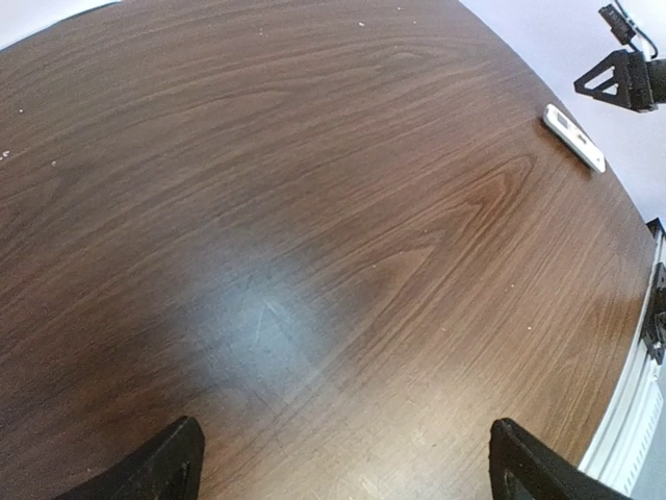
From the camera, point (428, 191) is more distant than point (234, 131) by 41 mm.
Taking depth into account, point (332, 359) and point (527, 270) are 212 mm apart.
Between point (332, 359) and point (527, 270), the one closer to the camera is point (332, 359).
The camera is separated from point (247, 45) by 300 mm.
